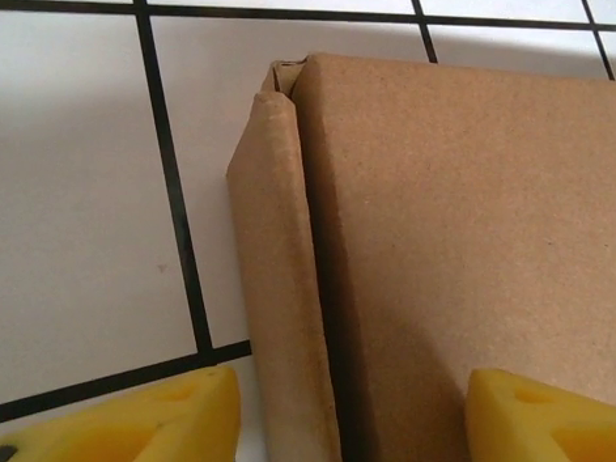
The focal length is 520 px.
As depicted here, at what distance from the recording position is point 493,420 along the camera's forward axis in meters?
0.08

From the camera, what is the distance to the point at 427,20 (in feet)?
0.62

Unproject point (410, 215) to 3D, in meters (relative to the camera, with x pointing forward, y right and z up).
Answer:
(0.098, 0.020, 0.003)

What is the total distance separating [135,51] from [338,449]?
117mm

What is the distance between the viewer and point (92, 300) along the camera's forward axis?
129 mm

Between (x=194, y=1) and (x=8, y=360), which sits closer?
(x=8, y=360)

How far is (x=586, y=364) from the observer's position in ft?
0.33

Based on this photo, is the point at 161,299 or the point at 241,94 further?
the point at 241,94

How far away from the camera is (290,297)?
98 mm

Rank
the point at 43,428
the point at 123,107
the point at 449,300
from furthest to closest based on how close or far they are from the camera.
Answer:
the point at 123,107 → the point at 449,300 → the point at 43,428

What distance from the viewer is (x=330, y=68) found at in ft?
0.33

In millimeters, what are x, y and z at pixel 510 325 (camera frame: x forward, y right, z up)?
(98, 39, -18)

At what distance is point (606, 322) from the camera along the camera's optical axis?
10.4 cm

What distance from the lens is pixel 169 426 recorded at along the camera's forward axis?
0.07 m

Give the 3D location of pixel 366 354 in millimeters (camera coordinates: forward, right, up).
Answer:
(88, 10, -21)

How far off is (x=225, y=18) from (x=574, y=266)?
122 mm

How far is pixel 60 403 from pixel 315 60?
0.311 feet

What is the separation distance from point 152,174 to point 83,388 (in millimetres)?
55

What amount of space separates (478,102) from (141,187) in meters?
0.09

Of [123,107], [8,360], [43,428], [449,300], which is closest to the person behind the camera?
[43,428]

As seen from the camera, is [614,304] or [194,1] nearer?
[614,304]

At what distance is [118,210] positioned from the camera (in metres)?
0.14

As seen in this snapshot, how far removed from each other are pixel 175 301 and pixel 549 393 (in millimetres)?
91
